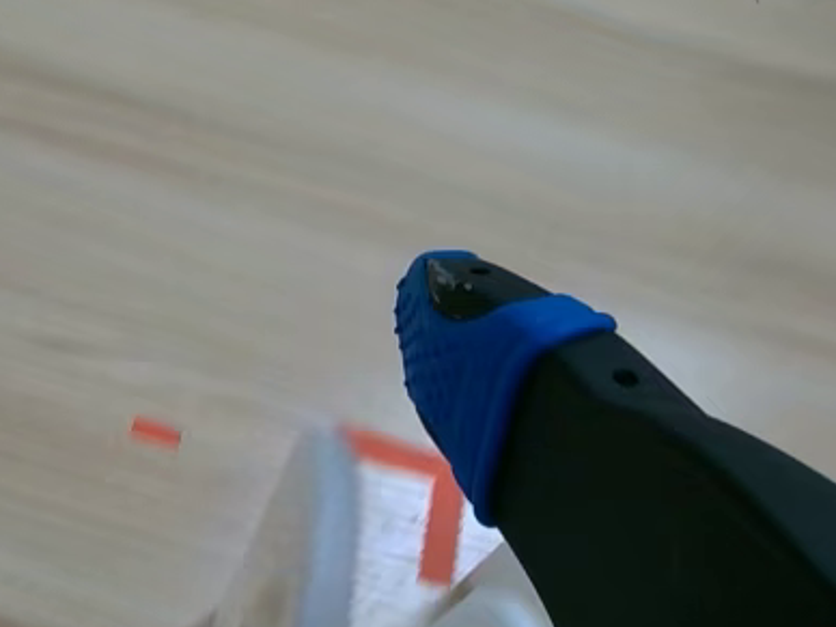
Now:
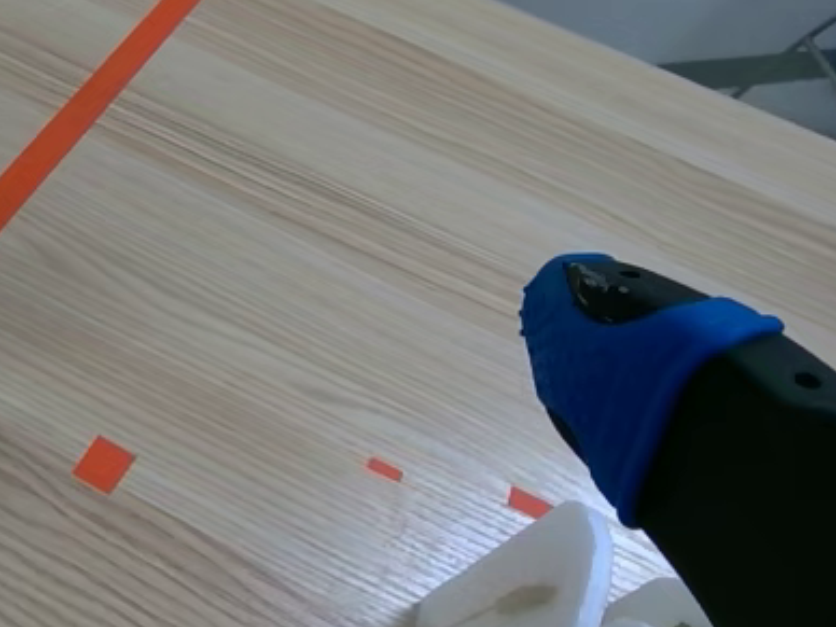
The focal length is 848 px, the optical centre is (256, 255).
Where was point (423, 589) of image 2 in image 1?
[215, 593]
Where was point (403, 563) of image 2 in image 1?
[186, 561]
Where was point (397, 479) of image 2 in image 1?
[173, 444]
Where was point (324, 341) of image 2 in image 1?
[61, 274]
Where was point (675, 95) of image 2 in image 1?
out of view
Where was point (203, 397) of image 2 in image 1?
out of view
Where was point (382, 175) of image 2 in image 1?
[137, 54]
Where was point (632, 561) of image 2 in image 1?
hidden
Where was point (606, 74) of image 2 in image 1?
out of view
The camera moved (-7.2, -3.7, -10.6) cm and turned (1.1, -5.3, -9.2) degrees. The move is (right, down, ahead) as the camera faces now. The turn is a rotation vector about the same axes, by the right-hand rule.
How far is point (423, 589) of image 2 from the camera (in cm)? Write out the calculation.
Same point in image 1: (215, 593)
Lens distortion: small
Corrected for the turn = (215, 593) rotated by (-1.1, 5.3, 9.2) degrees = (238, 606)
Disparity in x = 238 - 423 = -185 px
Pixels from centre = 238 - 256 = -18 px
Depth = (focal length * move right - pixels from centre * move ahead) / disparity = (848 * (-7.2) - (-18) * (-10.6)) / (-185) = (-6105.6 - 190.8) / (-185) = -6296.4 / (-185) = 34.0 cm
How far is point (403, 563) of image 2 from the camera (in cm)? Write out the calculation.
Same point in image 1: (186, 561)
Lens distortion: small
Corrected for the turn = (186, 561) rotated by (-1.1, 5.3, 9.2) degrees = (215, 569)
Disparity in x = 215 - 403 = -188 px
Pixels from centre = 215 - 256 = -41 px
Depth = (focal length * move right - pixels from centre * move ahead) / disparity = (848 * (-7.2) - (-41) * (-10.6)) / (-188) = (-6105.6 - 434.6) / (-188) = -6540.2 / (-188) = 34.8 cm
